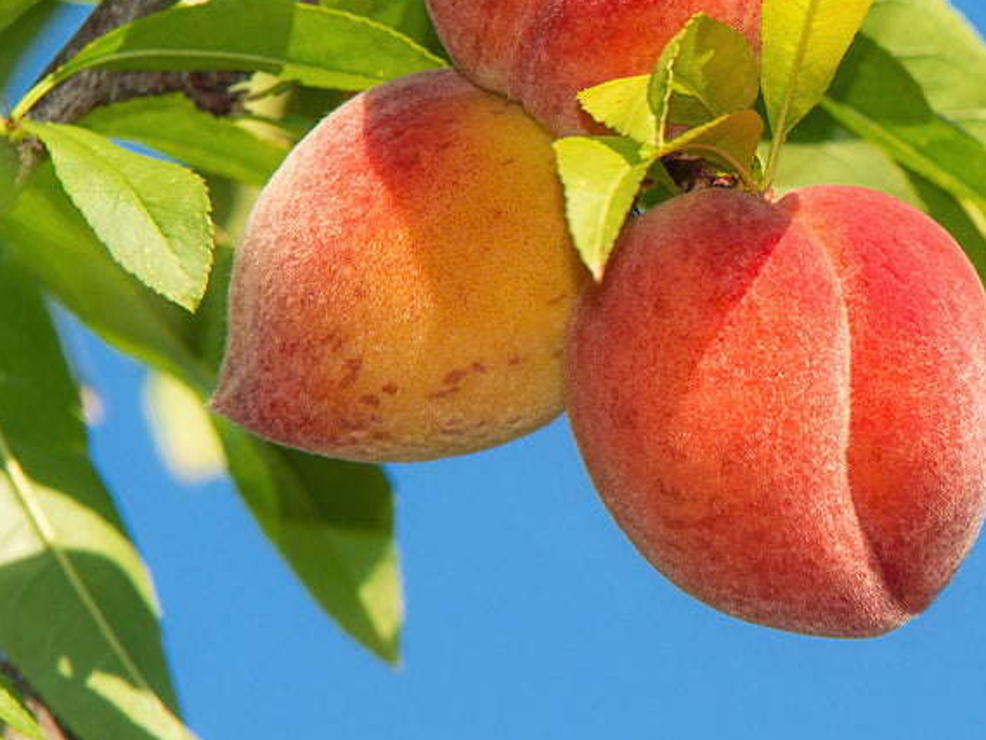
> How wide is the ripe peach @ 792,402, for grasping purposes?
Roughly 0.065 meters
